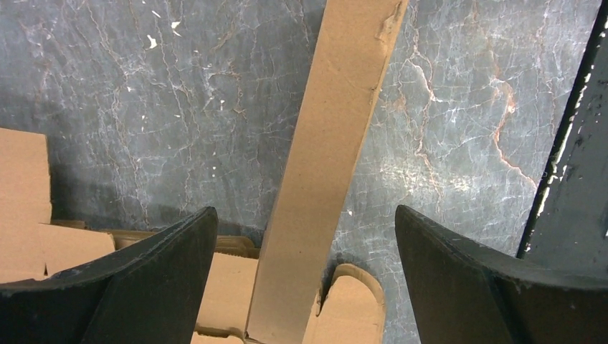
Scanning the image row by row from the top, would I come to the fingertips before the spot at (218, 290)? Yes.
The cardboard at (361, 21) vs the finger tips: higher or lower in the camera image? In the camera image, the cardboard at (361, 21) appears higher than the finger tips.
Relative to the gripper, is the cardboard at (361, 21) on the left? no
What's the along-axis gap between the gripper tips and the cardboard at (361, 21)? Around 4.1cm forward.
